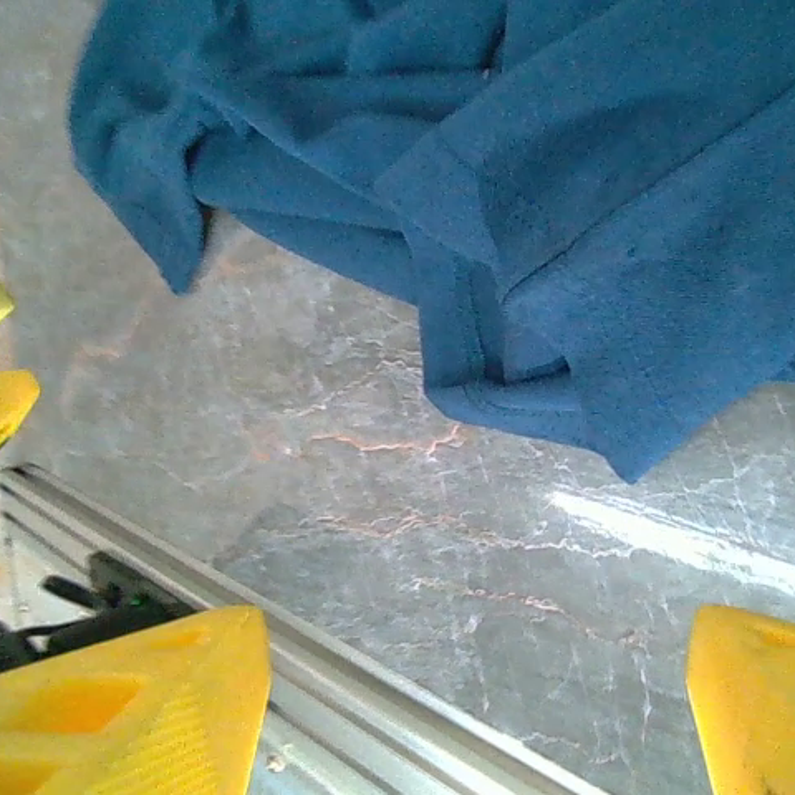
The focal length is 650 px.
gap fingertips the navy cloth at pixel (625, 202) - 10cm
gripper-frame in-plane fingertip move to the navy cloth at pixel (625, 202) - 3cm right; 5cm up
